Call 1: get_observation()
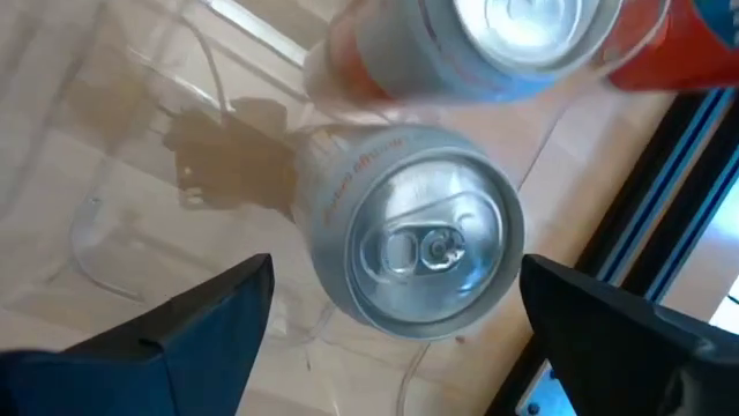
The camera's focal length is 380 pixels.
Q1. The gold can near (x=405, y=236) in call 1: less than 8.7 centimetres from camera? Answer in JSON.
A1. {"estimate": false}

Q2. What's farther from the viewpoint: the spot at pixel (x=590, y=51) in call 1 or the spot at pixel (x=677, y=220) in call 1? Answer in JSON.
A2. {"estimate": "spot at pixel (x=677, y=220) in call 1"}

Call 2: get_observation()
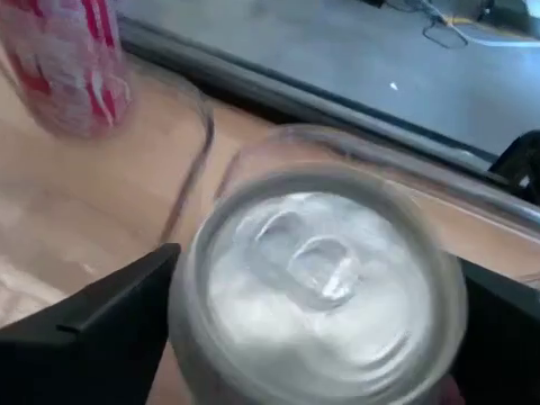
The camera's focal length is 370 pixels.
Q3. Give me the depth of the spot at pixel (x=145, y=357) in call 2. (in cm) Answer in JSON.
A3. {"estimate_cm": 8.1}

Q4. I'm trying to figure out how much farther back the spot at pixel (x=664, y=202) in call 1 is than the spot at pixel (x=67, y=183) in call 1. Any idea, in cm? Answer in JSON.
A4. {"estimate_cm": 10.7}

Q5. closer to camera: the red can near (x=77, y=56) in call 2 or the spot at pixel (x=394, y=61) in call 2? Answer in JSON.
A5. {"estimate": "red can near (x=77, y=56) in call 2"}

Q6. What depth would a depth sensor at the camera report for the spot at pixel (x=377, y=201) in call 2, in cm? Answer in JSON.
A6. {"estimate_cm": 9.6}

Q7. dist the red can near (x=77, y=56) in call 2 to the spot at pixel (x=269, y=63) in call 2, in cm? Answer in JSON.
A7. {"estimate_cm": 182.6}

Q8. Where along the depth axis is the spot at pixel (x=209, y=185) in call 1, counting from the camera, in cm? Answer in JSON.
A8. {"estimate_cm": 20.9}

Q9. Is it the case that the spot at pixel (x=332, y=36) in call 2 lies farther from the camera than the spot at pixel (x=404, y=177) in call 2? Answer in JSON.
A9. {"estimate": true}

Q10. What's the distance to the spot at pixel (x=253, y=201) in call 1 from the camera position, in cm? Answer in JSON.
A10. {"estimate_cm": 21.8}

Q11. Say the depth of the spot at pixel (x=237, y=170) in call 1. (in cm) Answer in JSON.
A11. {"estimate_cm": 21.1}

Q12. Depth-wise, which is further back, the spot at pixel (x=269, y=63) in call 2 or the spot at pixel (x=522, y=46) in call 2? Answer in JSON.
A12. {"estimate": "spot at pixel (x=522, y=46) in call 2"}

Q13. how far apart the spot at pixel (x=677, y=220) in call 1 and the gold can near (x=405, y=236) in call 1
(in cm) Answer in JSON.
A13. {"estimate_cm": 31.0}

